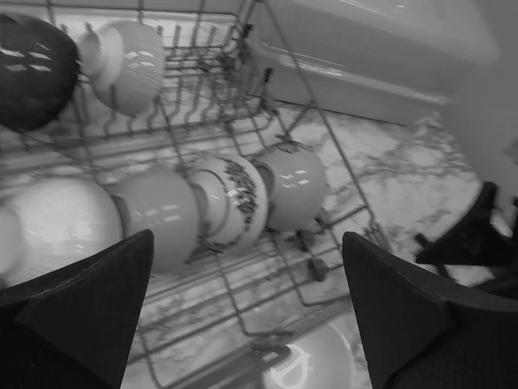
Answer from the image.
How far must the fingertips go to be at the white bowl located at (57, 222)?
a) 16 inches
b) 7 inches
b

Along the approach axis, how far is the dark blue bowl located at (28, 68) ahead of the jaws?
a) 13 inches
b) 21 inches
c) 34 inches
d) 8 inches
d

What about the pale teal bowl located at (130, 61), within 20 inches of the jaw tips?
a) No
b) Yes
b

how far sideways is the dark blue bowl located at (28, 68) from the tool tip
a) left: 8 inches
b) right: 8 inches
a

